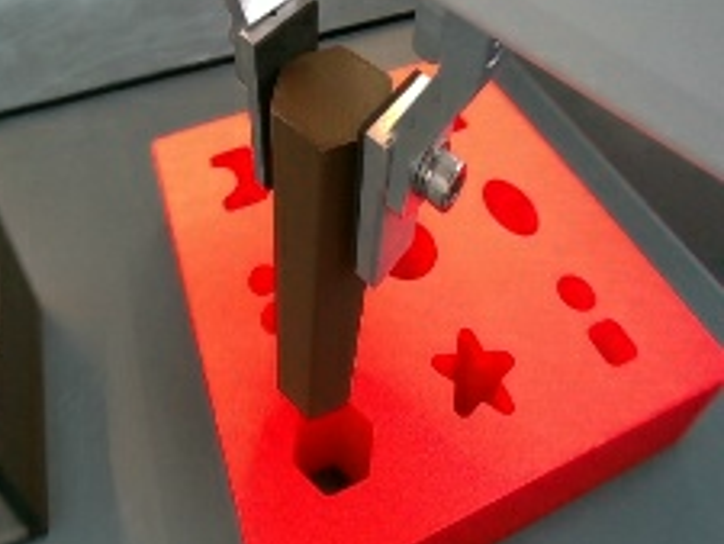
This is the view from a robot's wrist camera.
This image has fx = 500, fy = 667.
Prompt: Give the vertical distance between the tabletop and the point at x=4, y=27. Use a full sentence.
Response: Measured up from the tabletop, the point at x=4, y=27 is at 3.9cm.

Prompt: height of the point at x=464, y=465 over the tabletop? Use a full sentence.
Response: Measured up from the tabletop, the point at x=464, y=465 is at 4.8cm.

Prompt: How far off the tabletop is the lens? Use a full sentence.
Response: The lens's height over the tabletop is 23.6cm.

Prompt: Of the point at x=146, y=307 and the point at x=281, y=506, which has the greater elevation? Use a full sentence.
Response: The one that's higher is the point at x=281, y=506.

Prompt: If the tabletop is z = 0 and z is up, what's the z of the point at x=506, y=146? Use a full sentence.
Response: Measured up from the tabletop, the point at x=506, y=146 is at 4.9cm.

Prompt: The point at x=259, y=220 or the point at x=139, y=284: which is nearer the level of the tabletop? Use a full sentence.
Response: Of the point at x=259, y=220 and the point at x=139, y=284, the point at x=139, y=284 is lower.

